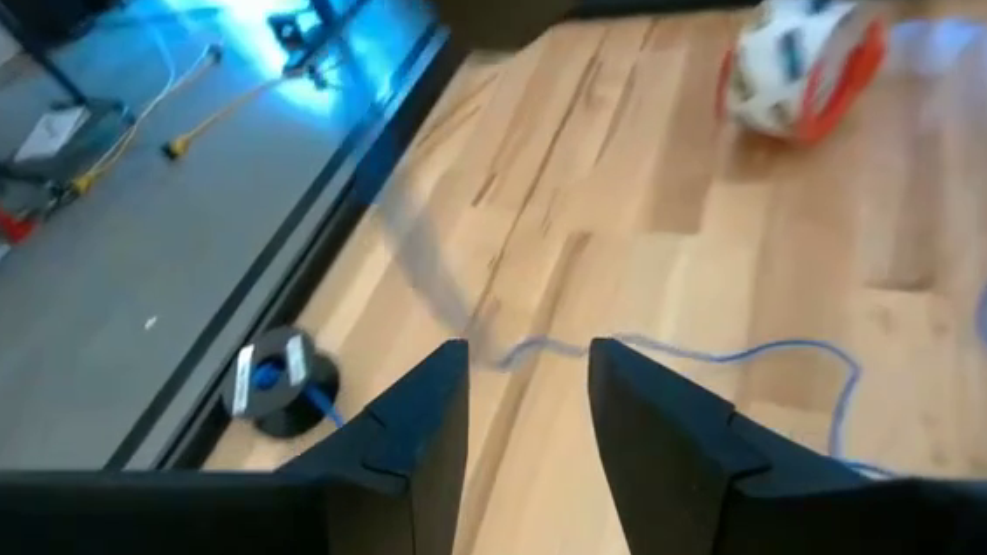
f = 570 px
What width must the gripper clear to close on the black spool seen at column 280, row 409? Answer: About 7.4 centimetres
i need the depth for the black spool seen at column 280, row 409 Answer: About 34.7 centimetres
